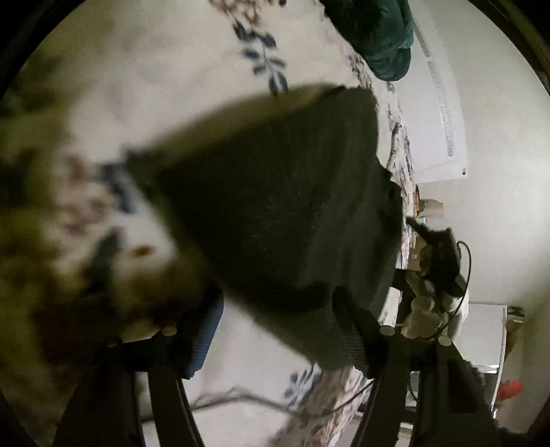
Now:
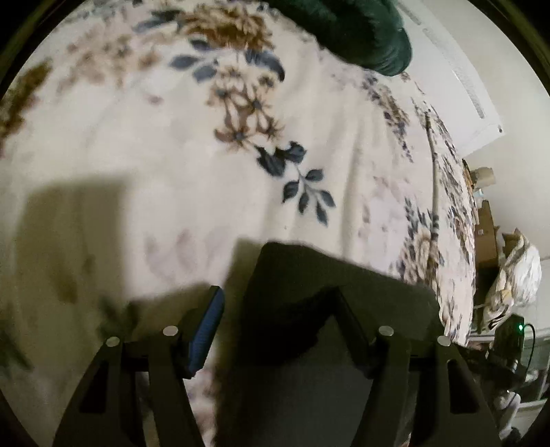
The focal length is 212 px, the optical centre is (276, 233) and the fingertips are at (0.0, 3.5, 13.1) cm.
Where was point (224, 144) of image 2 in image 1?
[212, 6]
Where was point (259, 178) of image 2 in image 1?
[226, 33]
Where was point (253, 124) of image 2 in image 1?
[241, 9]
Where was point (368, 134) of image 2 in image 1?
[338, 82]
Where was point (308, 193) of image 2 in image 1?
[266, 67]
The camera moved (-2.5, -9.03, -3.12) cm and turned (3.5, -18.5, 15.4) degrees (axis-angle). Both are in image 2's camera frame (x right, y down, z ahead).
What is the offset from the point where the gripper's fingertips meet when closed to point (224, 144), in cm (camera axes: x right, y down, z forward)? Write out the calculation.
Same point in image 1: (212, 6)
Lens distortion: too large to triangulate
Depth by eye ~ 14.3 cm
Right of the camera ~ -3.8 cm
Down from the camera ~ -6.6 cm
From the fingertips = (right, down, depth) - fingertips = (-3.8, -6.6, 14.3) - (0.0, 3.5, 13.1) = (-3.8, -10.1, 1.2) cm
Between the fingers? no
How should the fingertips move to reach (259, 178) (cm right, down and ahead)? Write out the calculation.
Same point in image 1: (226, 33)
Lens distortion: too large to triangulate
Depth by eye ~ 15.2 cm
Right of the camera ~ -1.3 cm
Down from the camera ~ -4.1 cm
From the fingertips = (right, down, depth) - fingertips = (-1.3, -4.1, 15.2) - (0.0, 3.5, 13.1) = (-1.3, -7.6, 2.1) cm
Between the fingers? no
